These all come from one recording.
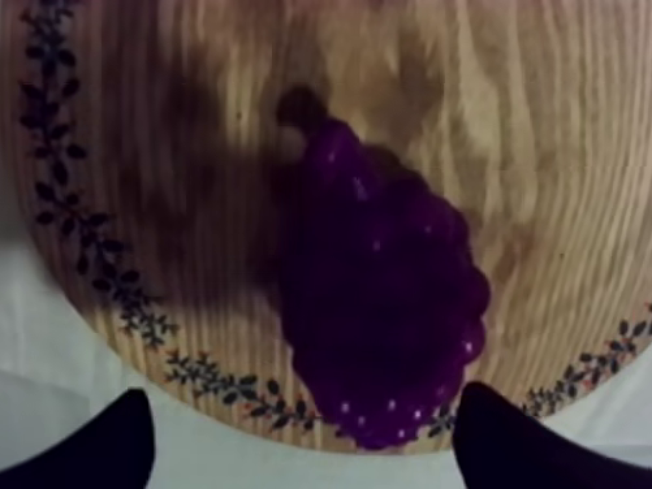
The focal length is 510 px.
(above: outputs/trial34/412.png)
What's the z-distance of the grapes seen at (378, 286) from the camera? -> ~7.3 inches
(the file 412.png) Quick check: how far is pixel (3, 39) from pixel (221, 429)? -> ~8.2 inches
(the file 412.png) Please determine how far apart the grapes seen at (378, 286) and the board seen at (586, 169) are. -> ~4.0 inches
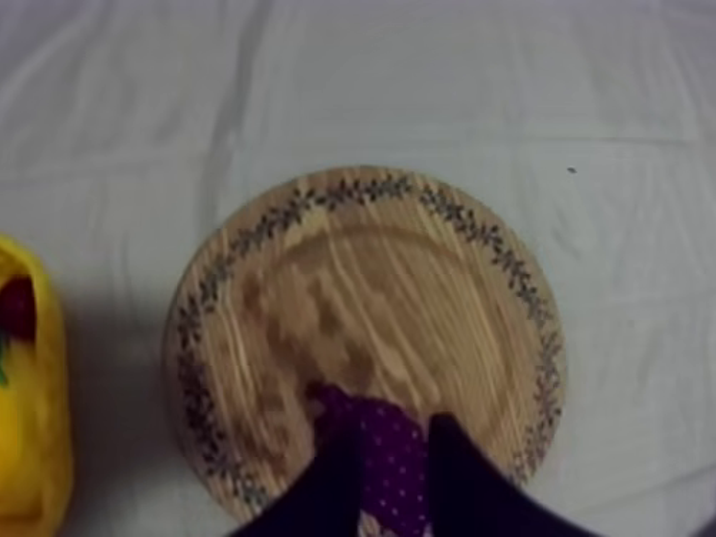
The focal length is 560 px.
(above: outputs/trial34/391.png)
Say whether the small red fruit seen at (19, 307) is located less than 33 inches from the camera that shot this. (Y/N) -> Y
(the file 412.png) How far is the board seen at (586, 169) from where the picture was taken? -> ~7.5 inches
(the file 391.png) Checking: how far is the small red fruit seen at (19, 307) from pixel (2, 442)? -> ~5.1 inches
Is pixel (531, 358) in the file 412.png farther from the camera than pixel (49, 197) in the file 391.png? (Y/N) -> N
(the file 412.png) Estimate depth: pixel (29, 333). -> ~8.2 inches
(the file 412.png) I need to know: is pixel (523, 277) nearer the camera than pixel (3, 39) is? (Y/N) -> N
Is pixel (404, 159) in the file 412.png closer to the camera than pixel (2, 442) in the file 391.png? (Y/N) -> Y
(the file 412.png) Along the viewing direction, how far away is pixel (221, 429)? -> ~9.5 inches
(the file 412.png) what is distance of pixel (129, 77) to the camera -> ~6.5 inches
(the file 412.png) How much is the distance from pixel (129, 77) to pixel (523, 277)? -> ~7.1 inches
